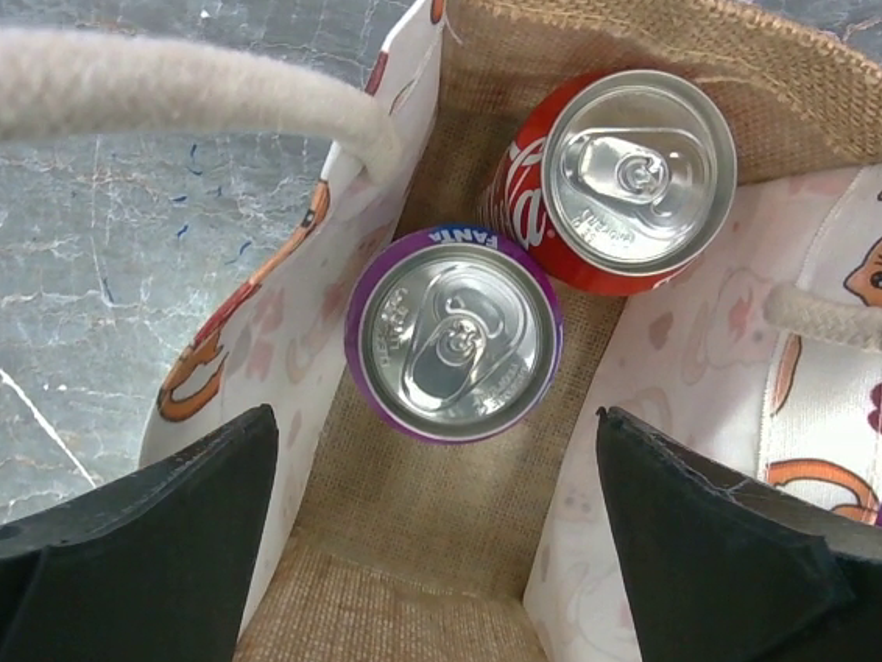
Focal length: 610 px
- left or right the canvas bag at (x=396, y=639): left
- left or right the red can at (x=630, y=164): right
- sideways alignment to the purple can at (x=454, y=340): 5 mm right
